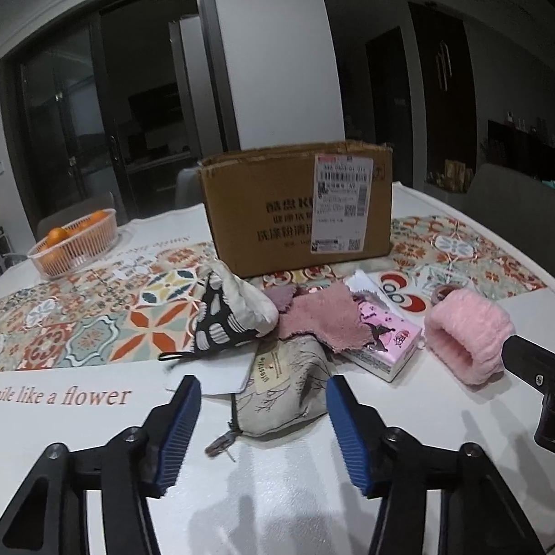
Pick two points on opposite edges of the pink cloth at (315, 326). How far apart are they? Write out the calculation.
True span ≈ 6.9 cm
Opposite edges: (281, 339), (360, 311)
Span in the image = √((360 − 281)² + (339 − 311)²) = 84 px
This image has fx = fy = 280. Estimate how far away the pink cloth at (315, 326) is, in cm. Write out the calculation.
Depth = focal length × true span ÷ span in the image = 280 × 6.9 ÷ 84 = 23.0 cm
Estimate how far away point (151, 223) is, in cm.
67.6
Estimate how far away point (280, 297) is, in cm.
27.4
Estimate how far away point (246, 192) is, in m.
0.290
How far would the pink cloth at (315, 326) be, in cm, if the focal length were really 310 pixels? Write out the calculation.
Depth = focal length × true span ÷ span in the image = 310 × 6.9 ÷ 84 = 25.5 cm
